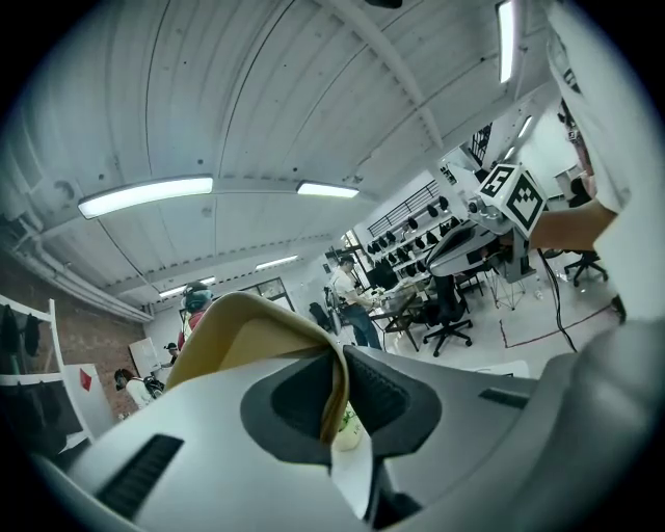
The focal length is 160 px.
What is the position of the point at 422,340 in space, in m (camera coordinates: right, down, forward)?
(1.344, 1.123, 2.098)

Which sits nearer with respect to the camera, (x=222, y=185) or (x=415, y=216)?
(x=222, y=185)

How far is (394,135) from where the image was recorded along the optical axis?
193.5cm

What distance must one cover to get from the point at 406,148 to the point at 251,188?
272.4 centimetres

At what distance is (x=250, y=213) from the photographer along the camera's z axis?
2307 mm

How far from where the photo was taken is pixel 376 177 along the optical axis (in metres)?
2.960

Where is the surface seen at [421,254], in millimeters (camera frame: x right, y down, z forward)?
(1757, -264, 2942)

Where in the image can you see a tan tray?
[250, 334]

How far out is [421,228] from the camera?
2846 mm

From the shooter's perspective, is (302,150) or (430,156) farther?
(430,156)

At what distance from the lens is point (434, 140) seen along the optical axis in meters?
2.220

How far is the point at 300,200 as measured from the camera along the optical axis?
2620mm

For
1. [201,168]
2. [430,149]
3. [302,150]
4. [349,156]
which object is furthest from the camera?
[430,149]

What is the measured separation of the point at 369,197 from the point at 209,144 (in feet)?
10.501

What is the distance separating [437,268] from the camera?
0.715ft

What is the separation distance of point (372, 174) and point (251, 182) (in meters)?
2.252

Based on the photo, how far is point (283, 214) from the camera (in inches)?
109.77

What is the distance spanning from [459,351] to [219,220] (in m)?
3.698
